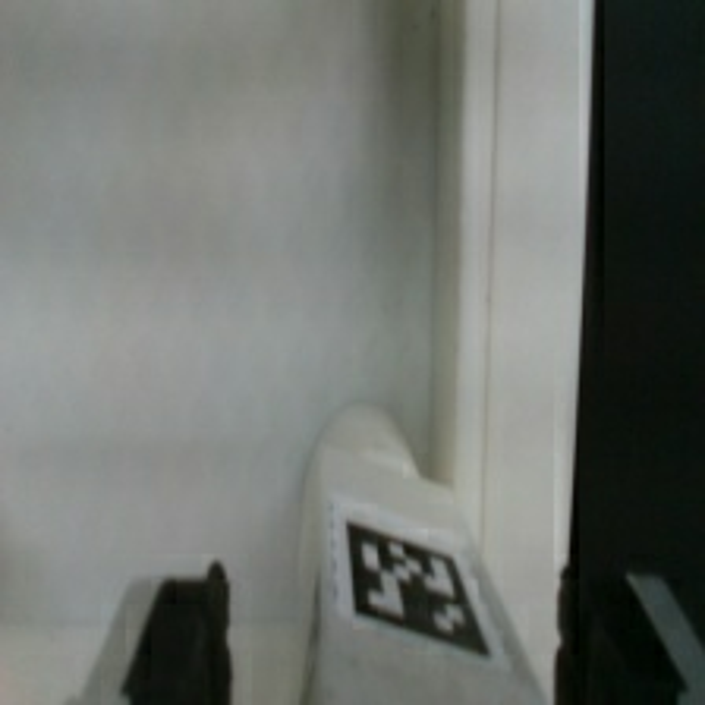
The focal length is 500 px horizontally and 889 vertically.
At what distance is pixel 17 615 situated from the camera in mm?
140

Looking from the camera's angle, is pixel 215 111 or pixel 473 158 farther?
pixel 215 111

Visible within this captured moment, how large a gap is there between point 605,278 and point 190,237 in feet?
0.38

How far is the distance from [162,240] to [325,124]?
47mm

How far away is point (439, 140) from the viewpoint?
13.2 cm

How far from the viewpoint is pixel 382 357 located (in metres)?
0.14

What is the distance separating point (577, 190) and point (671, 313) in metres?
0.06

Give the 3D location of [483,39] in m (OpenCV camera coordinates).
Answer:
(0.027, -0.037, 0.107)

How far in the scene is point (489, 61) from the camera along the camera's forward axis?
0.11 meters

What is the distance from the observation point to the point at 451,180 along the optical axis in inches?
4.64

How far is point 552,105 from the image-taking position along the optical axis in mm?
109

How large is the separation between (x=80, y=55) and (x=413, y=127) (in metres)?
0.09

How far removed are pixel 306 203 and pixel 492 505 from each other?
65 mm

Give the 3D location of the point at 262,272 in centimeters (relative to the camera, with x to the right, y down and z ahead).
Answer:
(-2.6, -1.2, 13.6)

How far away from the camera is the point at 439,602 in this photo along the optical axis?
8.0cm

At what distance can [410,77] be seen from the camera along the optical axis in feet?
0.44

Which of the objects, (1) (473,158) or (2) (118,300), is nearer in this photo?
(1) (473,158)

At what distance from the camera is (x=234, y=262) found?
13.5cm

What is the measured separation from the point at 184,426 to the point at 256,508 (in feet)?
0.08

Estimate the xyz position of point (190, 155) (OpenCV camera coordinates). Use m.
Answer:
(-0.044, -0.028, 0.132)

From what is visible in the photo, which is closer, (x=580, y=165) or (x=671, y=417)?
(x=580, y=165)
